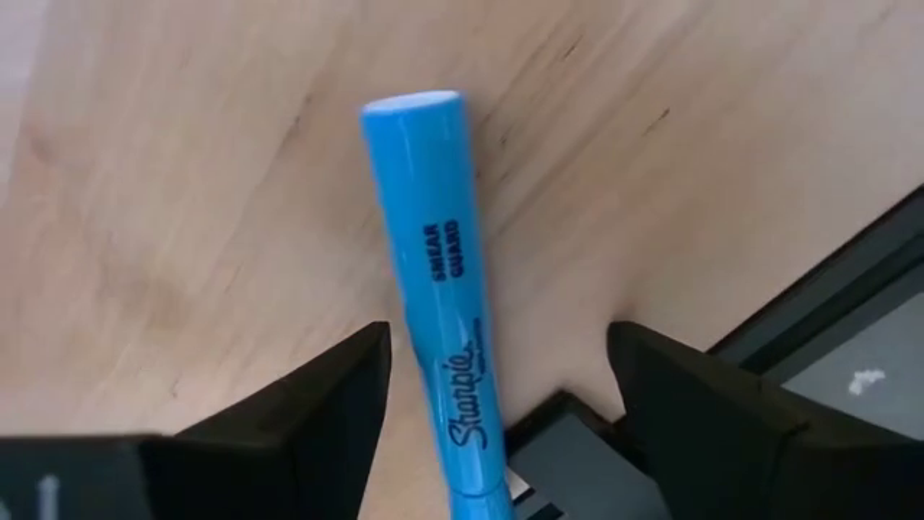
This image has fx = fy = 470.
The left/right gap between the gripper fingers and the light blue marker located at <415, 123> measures 1.8 cm left.
